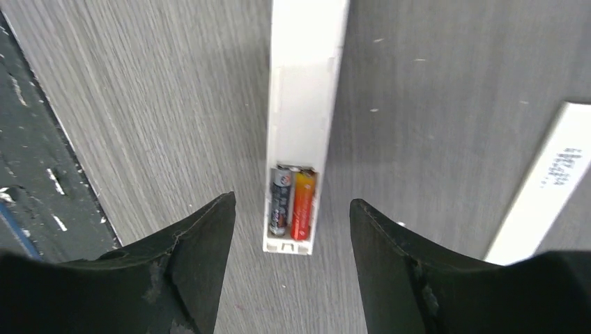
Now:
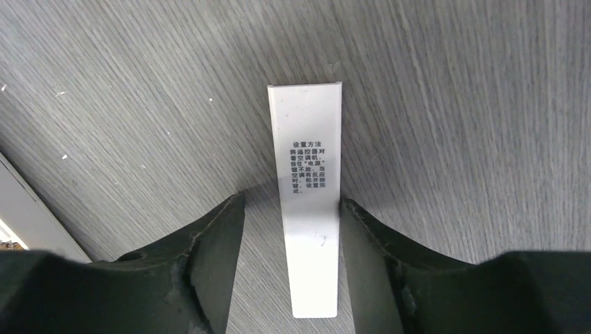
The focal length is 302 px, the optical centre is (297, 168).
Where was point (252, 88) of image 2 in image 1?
[558, 104]
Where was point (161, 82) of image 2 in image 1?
[500, 78]
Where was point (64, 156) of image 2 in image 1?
[374, 110]
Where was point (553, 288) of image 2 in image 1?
on the gripper
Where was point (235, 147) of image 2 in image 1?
[510, 143]
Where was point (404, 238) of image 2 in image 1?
on the gripper
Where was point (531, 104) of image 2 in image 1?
out of view
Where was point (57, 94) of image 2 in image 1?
[416, 59]
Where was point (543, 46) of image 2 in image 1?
out of view
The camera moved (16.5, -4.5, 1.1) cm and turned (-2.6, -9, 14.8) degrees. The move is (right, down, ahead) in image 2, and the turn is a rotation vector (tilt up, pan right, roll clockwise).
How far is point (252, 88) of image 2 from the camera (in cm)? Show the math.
Match in image 1: (558, 104)
Lens distortion: small
Corrected for the turn = (558, 104) rotated by (2.6, 9, -14.8) degrees = (626, -6)
Parallax in x = 626 - 252 = 374 px
Pixels from centre = 626 - 297 = 329 px
Depth = (focal length * move right - pixels from centre * move ahead) / parallax = (302 * 16.5 - 329 * 1.1) / 374 = (4983 - 361.9) / 374 = 4621.1 / 374 = 12.4 cm
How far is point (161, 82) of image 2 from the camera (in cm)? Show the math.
Match in image 1: (500, 78)
Lens distortion: small
Corrected for the turn = (500, 78) rotated by (2.6, 9, -14.8) degrees = (544, -13)
Parallax in x = 544 - 161 = 383 px
Pixels from centre = 544 - 297 = 247 px
Depth = (focal length * move right - pixels from centre * move ahead) / parallax = (302 * 16.5 - 247 * 1.1) / 383 = (4983 - 271.7) / 383 = 4711.3 / 383 = 12.3 cm
